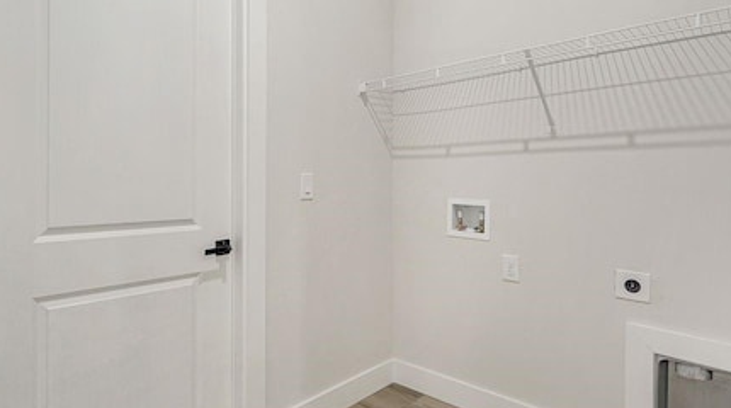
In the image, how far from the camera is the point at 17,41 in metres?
1.10

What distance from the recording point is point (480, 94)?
2.16 metres

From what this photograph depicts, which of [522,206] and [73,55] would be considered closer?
[73,55]

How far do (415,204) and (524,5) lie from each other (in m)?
1.07

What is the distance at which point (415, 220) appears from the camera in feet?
7.93

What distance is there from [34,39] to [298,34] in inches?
41.5

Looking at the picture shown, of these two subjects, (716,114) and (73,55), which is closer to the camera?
(73,55)

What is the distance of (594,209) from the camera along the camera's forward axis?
190 cm

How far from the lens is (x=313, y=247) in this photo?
204cm

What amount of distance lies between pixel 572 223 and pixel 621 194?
209 mm

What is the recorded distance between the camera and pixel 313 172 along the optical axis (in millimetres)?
2016

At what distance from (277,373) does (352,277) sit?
60cm

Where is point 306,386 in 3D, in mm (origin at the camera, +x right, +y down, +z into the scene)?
(-286, 842, 2038)

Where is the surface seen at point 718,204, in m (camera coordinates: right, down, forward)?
(1.18, 0.00, 1.67)

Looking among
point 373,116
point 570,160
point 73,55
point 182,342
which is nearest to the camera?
point 73,55

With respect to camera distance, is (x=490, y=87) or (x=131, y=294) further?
(x=490, y=87)

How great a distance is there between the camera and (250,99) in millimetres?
1681

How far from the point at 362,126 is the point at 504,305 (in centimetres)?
109

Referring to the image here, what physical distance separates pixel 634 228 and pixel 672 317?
13.0 inches

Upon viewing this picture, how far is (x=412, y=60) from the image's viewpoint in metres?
2.38

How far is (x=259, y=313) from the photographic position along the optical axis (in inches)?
69.5

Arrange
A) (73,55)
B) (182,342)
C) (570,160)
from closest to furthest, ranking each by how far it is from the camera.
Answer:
1. (73,55)
2. (182,342)
3. (570,160)

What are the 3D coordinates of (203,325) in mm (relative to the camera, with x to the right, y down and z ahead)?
(-640, 473, 1647)
